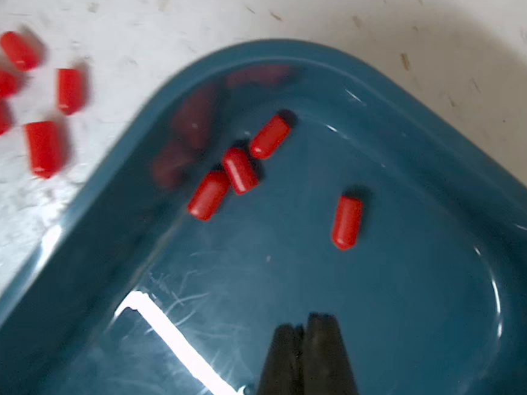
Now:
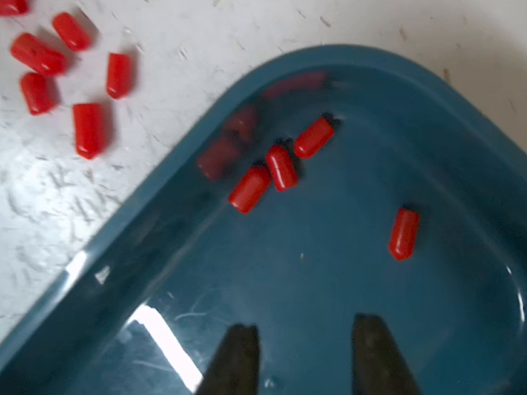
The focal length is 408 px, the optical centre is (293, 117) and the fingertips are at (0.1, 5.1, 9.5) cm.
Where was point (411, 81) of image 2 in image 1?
[339, 74]
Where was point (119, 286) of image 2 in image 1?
[82, 305]
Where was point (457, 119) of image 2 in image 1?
[391, 110]
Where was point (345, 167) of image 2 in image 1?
[304, 164]
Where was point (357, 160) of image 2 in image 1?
[316, 156]
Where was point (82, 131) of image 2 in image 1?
[37, 150]
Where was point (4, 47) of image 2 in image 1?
out of view
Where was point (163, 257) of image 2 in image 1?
[125, 272]
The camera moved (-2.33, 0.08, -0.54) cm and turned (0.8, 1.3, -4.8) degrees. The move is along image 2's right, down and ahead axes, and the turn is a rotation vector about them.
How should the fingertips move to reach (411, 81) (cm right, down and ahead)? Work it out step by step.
In image 1: (339, 74)
Lens distortion: small
Corrected for the turn = (339, 74) rotated by (-0.8, -1.3, 4.8) degrees = (333, 83)
Shift in x = 333 - 411 = -78 px
Pixels from centre = 333 - 293 = 40 px
Depth = (focal length · move right - pixels from centre · move ahead) / shift = (408 · (-2.33) - 40 · (-0.54)) / (-78) = (-950.64 - (-21.6)) / (-78) = -929.04 / (-78) = 11.9 cm
Right of the camera = (x - centre x) · depth / focal length = (411 - 293) · 11.9 / 408 = 3.4 cm
Down from the camera = (y - centre y) · depth / focal length = (81 - 117) · 11.9 / 408 = -1.1 cm
From the fingertips = (right, down, depth) - fingertips = (3.4, -1.1, 11.9) - (0.1, 5.1, 9.5) = (3.3, -6.2, 2.4) cm
Between the fingers? no
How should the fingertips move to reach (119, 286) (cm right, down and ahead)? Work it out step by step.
In image 1: (82, 305)
Lens distortion: small
Corrected for the turn = (82, 305) rotated by (-0.8, -1.3, 4.8) degrees = (53, 295)
Shift in x = 53 - 119 = -66 px
Pixels from centre = 53 - 293 = -240 px
Depth = (focal length · move right - pixels from centre · move ahead) / shift = (408 · (-2.33) - (-240) · (-0.54)) / (-66) = (-950.64 - 129.6) / (-66) = -1080.24 / (-66) = 16.4 cm
Right of the camera ≈ -7.0 cm
Down from the camera ≈ 6.4 cm
From the fingertips = (right, down, depth) - fingertips = (-7.0, 6.4, 16.4) - (0.1, 5.1, 9.5) = (-7.1, 1.3, 6.9) cm
Between the fingers? no
